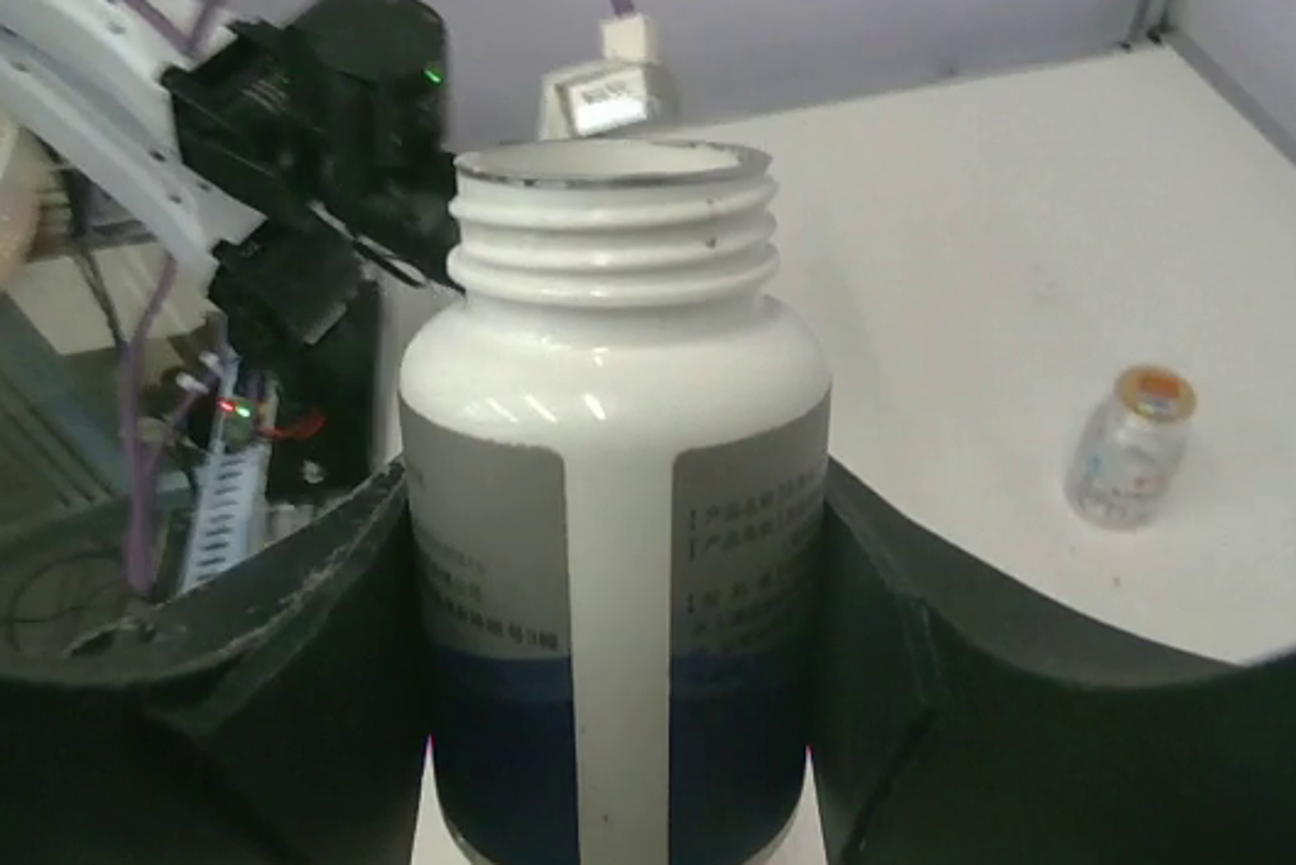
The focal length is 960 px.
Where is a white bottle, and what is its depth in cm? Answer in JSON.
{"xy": [613, 412], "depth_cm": 9.1}
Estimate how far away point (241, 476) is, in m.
0.640
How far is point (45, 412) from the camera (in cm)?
99.7
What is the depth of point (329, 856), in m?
0.085
